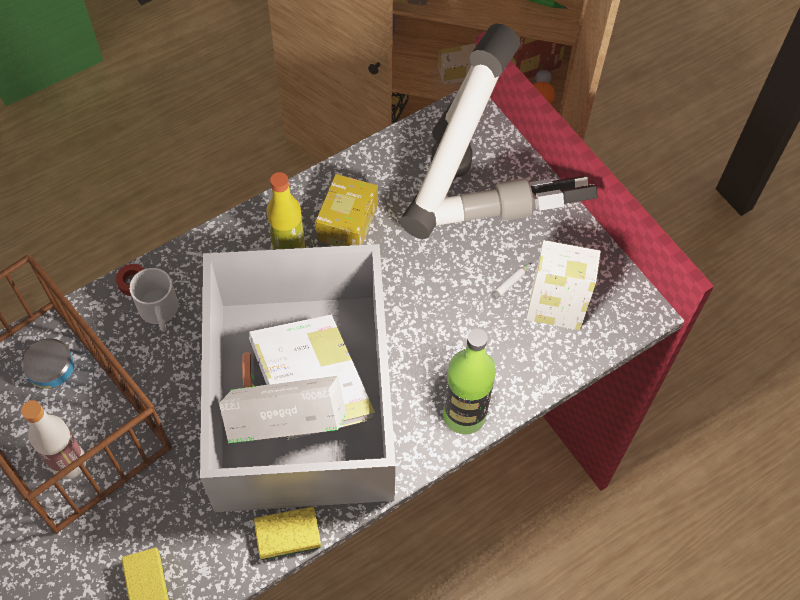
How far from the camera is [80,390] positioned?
197.4cm

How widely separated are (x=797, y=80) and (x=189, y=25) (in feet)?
6.139

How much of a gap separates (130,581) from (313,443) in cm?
37.3

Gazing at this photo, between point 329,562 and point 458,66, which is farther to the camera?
point 458,66

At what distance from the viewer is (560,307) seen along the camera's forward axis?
1.985 metres

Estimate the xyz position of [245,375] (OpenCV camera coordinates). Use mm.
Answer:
(-262, 128, 1907)

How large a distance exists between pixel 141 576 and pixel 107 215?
1665mm

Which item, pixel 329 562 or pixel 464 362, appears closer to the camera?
pixel 464 362

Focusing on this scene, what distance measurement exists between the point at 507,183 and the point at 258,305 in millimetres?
503

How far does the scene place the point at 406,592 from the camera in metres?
2.744

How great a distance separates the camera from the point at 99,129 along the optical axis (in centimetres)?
339.1

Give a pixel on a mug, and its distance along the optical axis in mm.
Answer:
(154, 296), 2061 mm

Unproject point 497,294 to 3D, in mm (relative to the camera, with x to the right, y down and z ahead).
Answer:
(178, -10, 2060)

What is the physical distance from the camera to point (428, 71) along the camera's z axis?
310.8cm

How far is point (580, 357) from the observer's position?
201.8cm

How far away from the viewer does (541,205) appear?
78.49 inches

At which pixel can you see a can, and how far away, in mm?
(47,363), 1960 mm

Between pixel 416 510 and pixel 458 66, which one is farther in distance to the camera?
pixel 458 66

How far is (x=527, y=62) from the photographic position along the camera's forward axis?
119.44 inches
